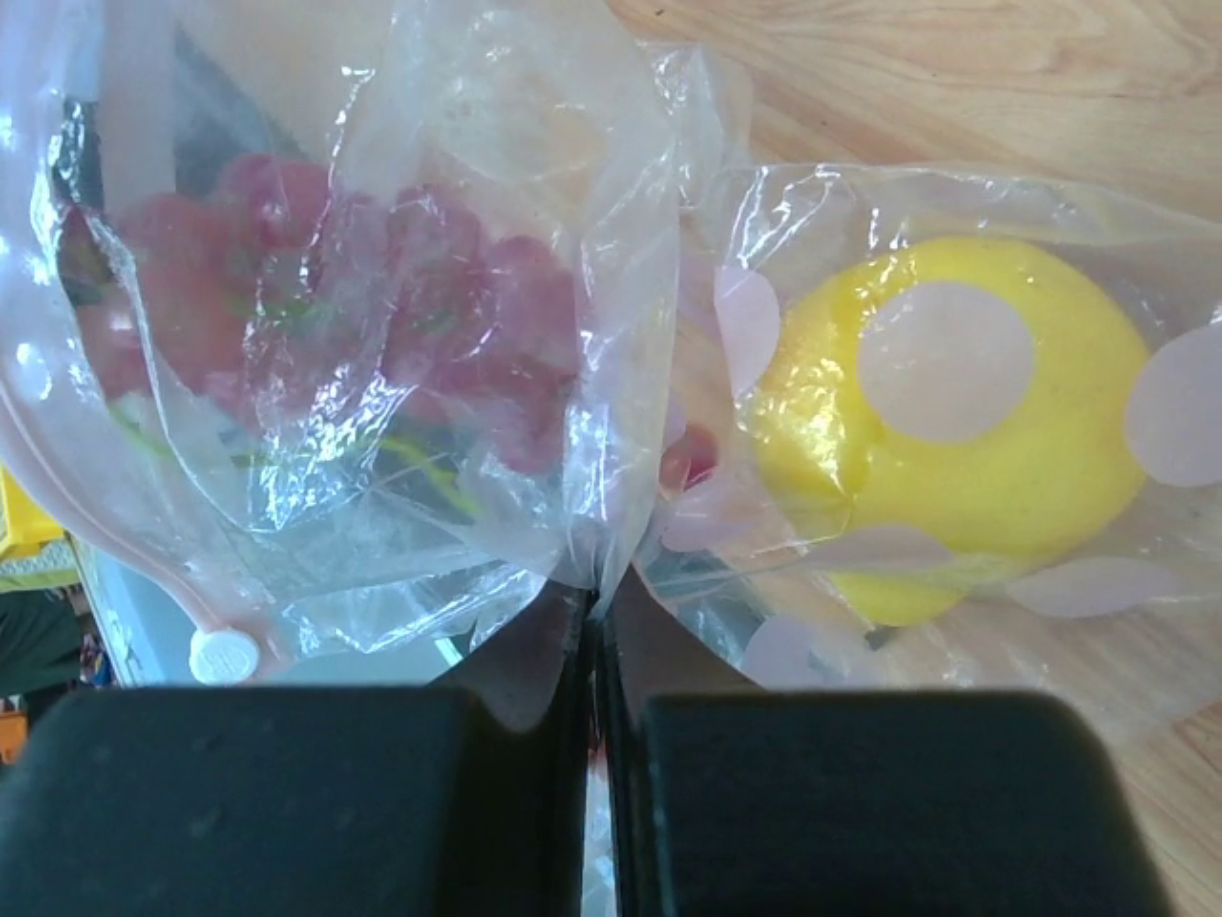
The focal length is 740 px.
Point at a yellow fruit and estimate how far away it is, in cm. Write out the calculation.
Location: (955, 430)
Edge pixels: (877, 259), (1030, 565)
Apparent size = √((1030 - 877)² + (565 - 259)²) = 342 px
Real size ≈ 7.9 cm
Depth = focal length · real size / apparent size = 740 · 7.9 / 342 = 17.1 cm
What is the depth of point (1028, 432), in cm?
15.6
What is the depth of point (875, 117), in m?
0.195
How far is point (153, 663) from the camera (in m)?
0.660
